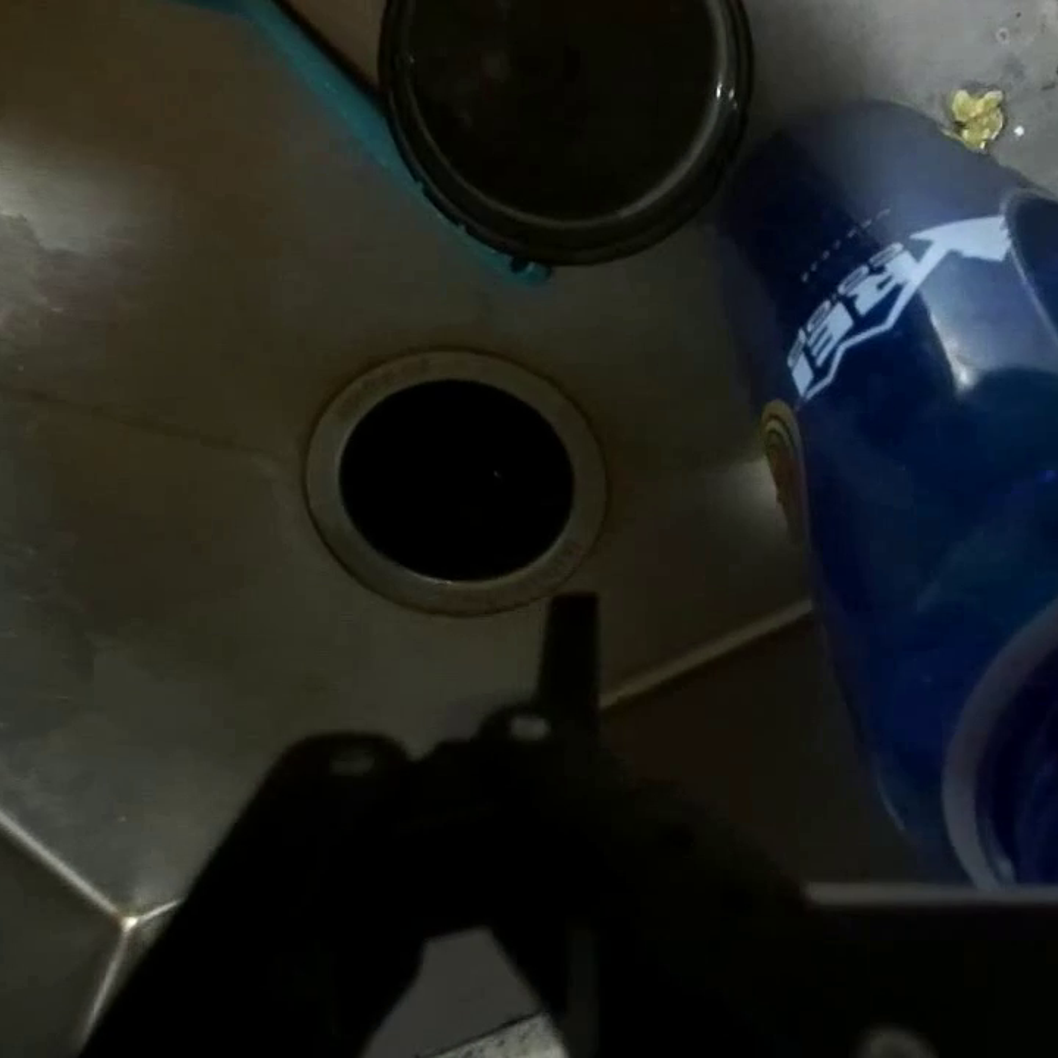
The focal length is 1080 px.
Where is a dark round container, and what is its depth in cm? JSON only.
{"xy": [562, 100], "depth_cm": 33.6}
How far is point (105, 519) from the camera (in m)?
0.416
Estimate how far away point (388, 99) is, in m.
0.334
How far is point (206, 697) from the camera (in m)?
0.459
